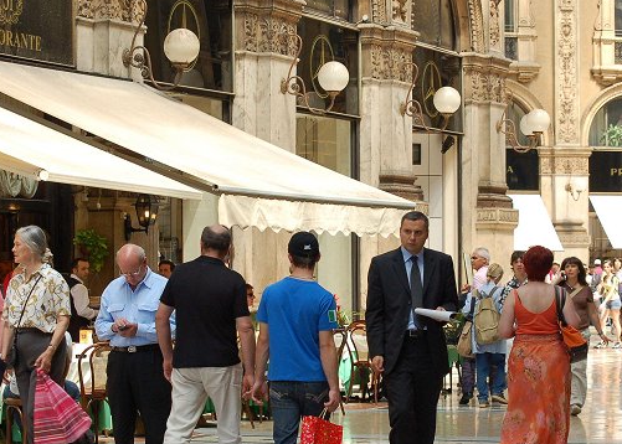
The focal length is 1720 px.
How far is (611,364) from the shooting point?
26351 mm

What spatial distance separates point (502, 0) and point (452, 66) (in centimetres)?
187

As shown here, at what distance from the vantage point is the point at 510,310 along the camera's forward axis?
11101 mm

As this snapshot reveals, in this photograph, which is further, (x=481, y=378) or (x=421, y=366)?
(x=481, y=378)

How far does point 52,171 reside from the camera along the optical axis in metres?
13.2

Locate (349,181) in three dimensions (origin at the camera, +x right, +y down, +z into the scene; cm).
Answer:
(42, -44, 1872)

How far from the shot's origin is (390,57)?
2477 centimetres

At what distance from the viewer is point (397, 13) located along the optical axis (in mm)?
24963

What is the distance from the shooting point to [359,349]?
63.0 ft

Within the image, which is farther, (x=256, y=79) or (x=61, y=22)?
(x=256, y=79)

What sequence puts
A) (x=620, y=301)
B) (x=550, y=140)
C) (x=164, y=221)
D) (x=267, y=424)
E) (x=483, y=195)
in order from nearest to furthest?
(x=267, y=424)
(x=164, y=221)
(x=483, y=195)
(x=620, y=301)
(x=550, y=140)

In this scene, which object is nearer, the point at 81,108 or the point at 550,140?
the point at 81,108

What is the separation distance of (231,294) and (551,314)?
2.28 meters

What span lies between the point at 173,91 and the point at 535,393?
9.64m

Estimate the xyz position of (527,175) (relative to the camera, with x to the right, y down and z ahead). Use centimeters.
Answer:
(519, -112, 4130)

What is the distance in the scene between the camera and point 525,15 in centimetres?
4098

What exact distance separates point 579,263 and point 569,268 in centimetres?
13

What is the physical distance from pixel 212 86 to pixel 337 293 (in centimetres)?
453

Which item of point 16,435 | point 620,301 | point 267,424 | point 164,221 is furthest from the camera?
point 620,301

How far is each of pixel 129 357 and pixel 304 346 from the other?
1.29 m

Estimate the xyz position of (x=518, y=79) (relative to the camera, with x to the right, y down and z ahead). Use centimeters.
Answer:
(492, -338, 4084)

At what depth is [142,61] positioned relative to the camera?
1862 cm

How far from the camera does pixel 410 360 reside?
10.7m
